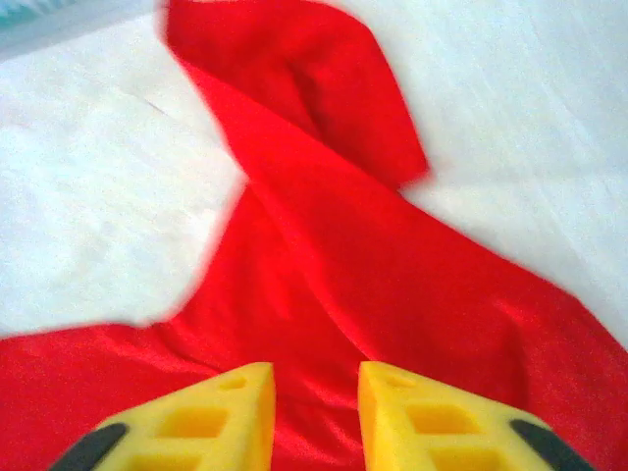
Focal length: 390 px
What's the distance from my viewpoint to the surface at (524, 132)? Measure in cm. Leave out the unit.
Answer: 14.4
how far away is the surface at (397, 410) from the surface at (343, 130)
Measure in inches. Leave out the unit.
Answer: 5.0
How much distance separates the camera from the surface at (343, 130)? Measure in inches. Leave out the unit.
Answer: 6.6
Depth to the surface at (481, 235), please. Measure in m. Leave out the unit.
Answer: 0.148
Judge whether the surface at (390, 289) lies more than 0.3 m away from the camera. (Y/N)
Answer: N
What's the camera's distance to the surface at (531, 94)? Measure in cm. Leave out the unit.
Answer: 14.4
